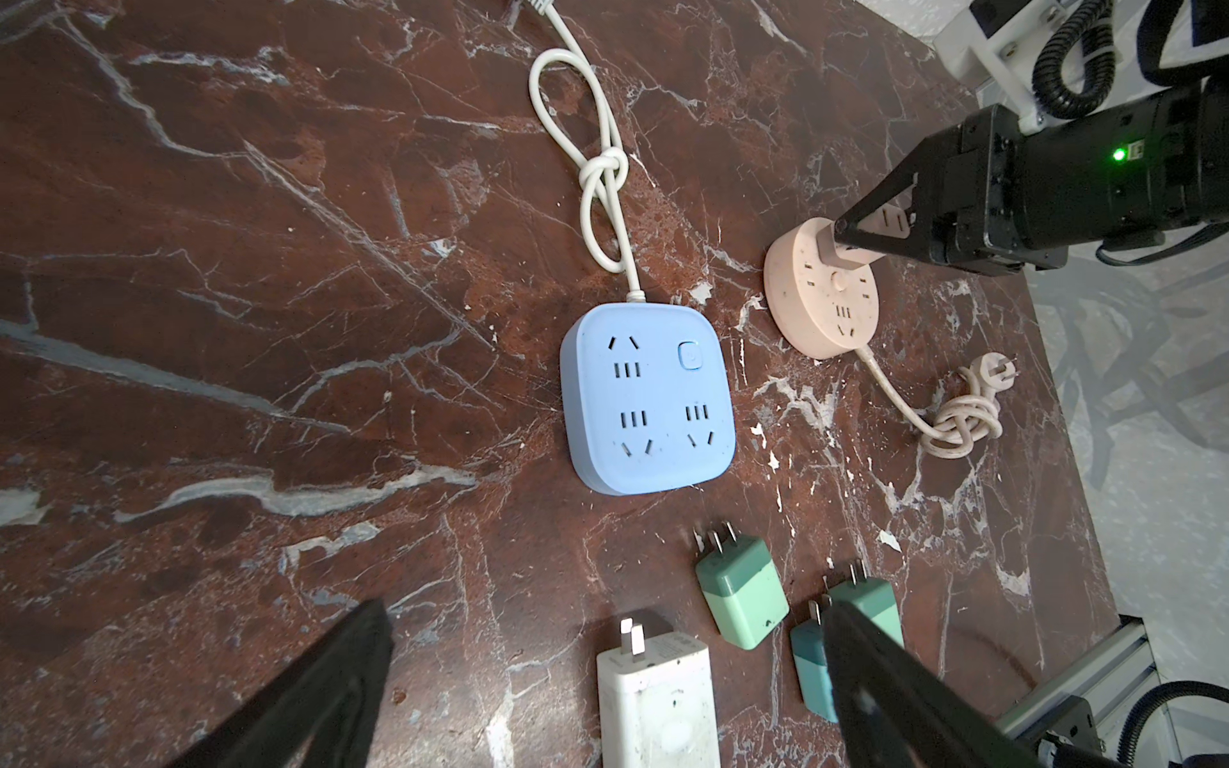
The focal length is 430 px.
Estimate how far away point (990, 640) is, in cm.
38.3
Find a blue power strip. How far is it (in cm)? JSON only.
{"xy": [642, 363], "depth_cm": 23.7}
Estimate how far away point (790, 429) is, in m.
0.322
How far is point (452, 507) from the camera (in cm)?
20.9
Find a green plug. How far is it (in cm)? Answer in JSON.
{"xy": [868, 593], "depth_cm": 29.1}
